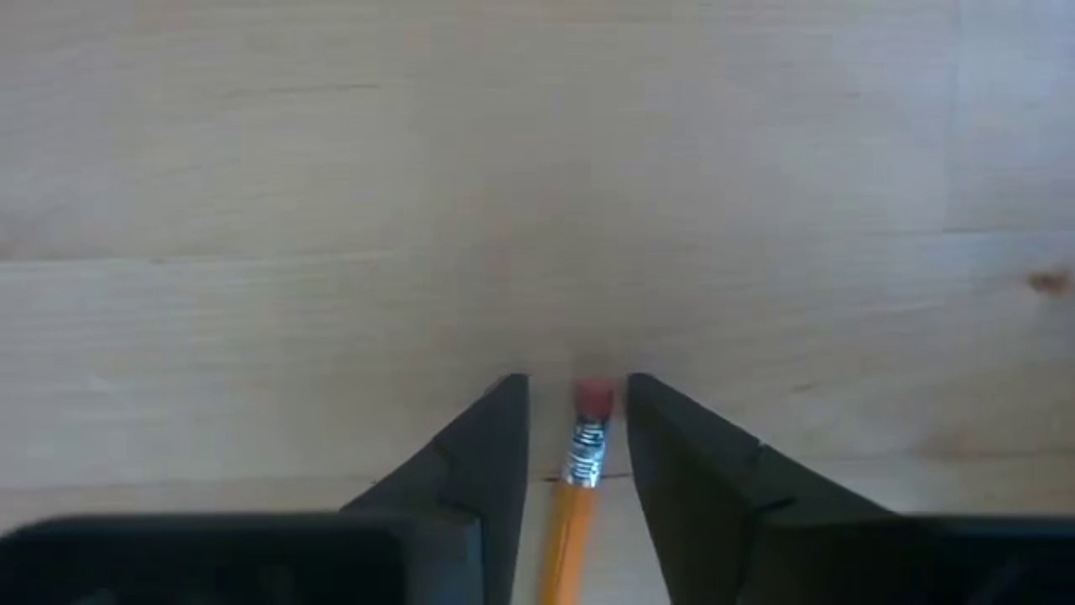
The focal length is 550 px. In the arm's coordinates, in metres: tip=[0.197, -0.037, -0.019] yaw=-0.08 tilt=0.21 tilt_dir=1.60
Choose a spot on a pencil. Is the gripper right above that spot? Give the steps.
Pencil: pixel (578, 488)
Spot straight below the gripper: (588, 395)
Error right in the image ~ -0.003 m
Error up in the image ~ -0.017 m
Image right, in the arm's axes = (cos(yaw), sin(yaw)) = (cos(-0.08), sin(-0.08)) = (0.997, -0.080)
Image up, in the arm's axes = (-sin(yaw), cos(yaw)) = (0.080, 0.997)
Move = error right * image right + error up * image up = -0.003 * (0.997, -0.080) + (-0.017) * (0.080, 0.997) = (-0.004, -0.017) m
Goal = tip + move = (0.197, -0.037) + (-0.004, -0.017) = (0.193, -0.054) m
Length of the move = sqrt((-0.004)**2 + (-0.017)**2) = 0.017 m
Lined up (within 0.02 m)? 0.017 < 0.02, so yes
